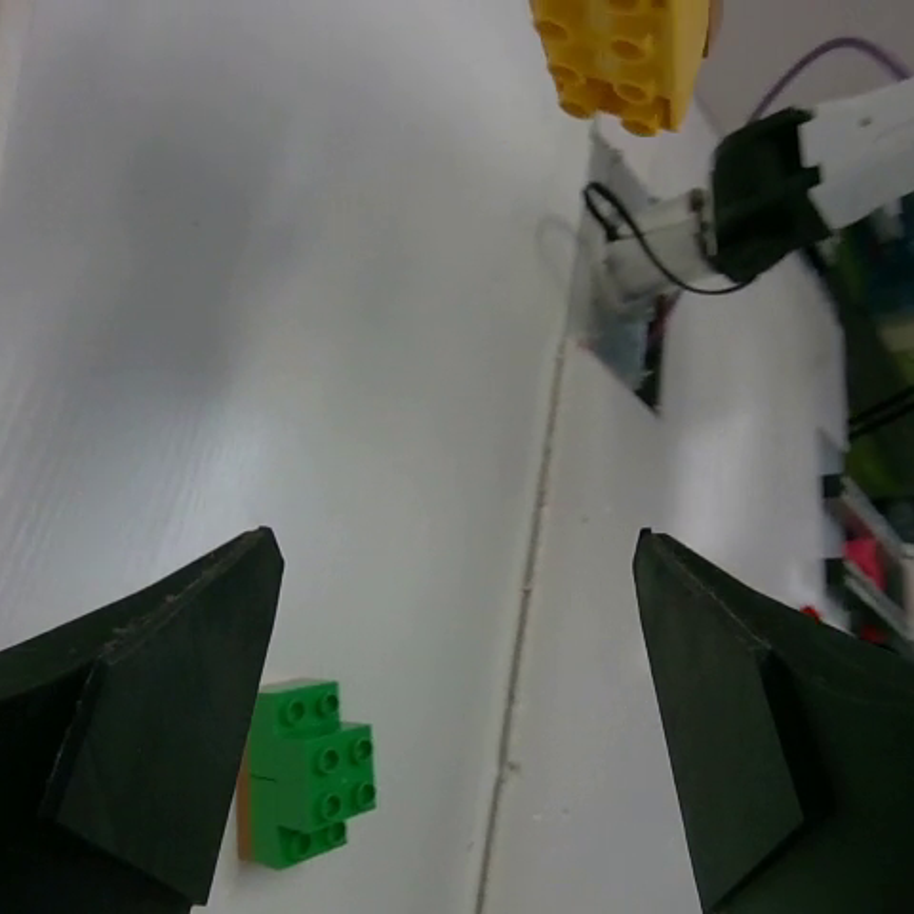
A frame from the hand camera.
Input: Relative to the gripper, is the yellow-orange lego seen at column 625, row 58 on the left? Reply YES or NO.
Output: NO.
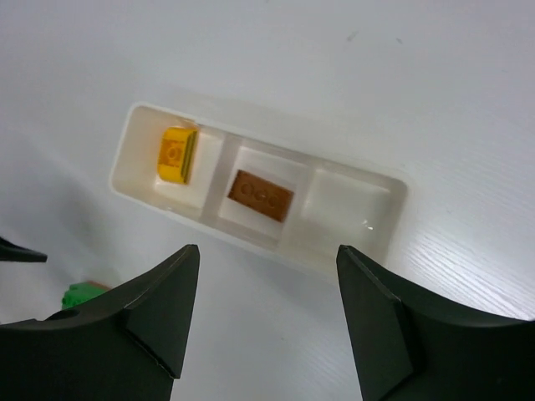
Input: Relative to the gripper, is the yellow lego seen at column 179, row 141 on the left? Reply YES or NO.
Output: YES.
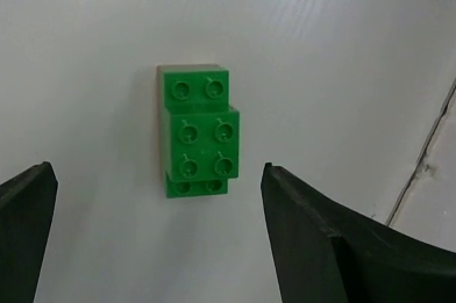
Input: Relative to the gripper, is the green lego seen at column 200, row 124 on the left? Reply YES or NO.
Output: NO.
